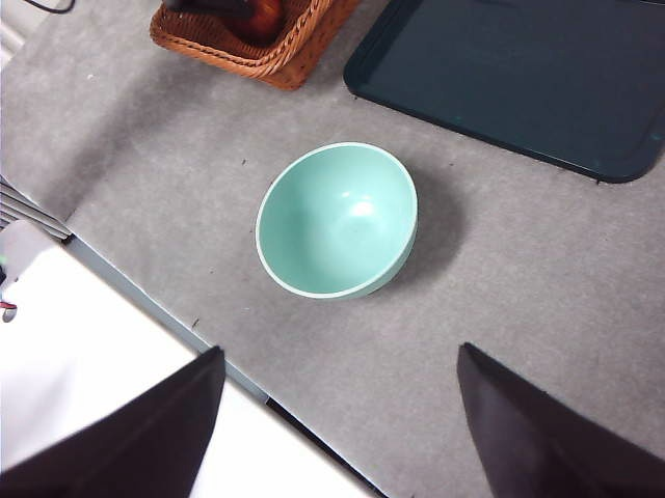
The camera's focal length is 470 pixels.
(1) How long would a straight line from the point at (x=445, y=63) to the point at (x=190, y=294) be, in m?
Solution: roughly 0.299 m
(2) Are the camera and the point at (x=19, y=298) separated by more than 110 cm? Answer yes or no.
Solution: no
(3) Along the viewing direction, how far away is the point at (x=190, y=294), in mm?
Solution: roughly 413 mm
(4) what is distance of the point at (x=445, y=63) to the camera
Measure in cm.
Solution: roughly 40.6 cm
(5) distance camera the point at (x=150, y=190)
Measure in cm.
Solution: roughly 48.1 cm
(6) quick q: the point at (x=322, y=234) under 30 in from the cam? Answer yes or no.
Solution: yes
